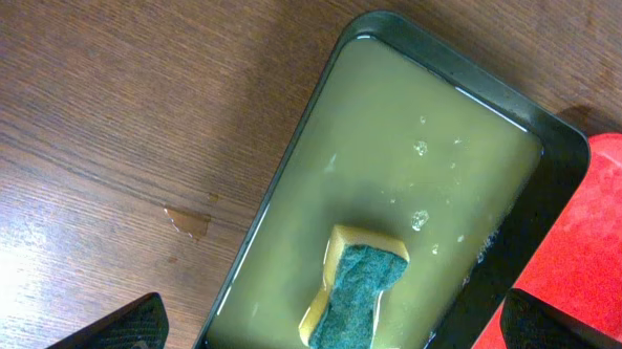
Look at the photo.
Prompt: Hooking the red tray at (598, 271) and towing it leftward across the picture would take it which way, away from the centre or toward the centre?
Response: Toward the centre.

Prompt: To tow the red tray at (598, 271) toward the nearer side edge of the picture, do you pull it left?
Response: No.

